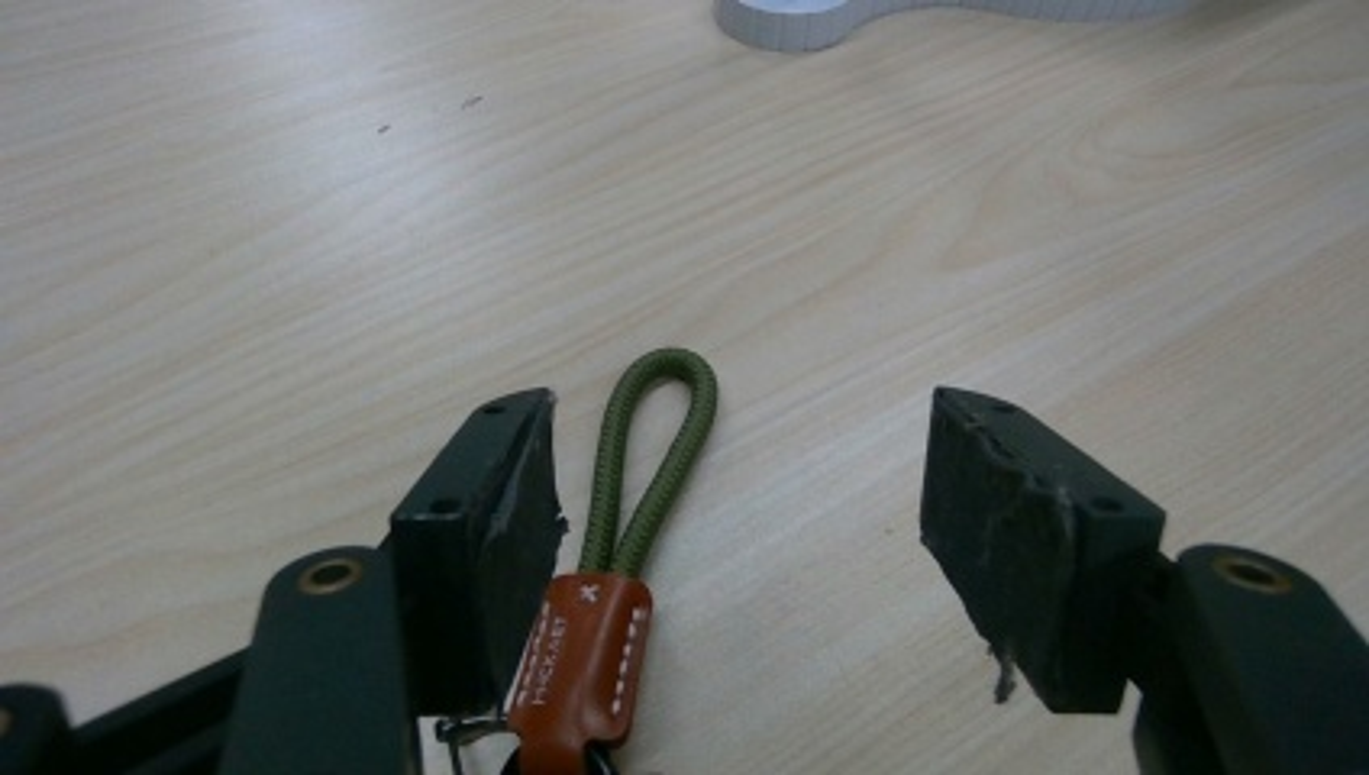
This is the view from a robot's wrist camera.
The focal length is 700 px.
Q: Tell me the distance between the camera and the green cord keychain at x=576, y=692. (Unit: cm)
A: 13.1 centimetres
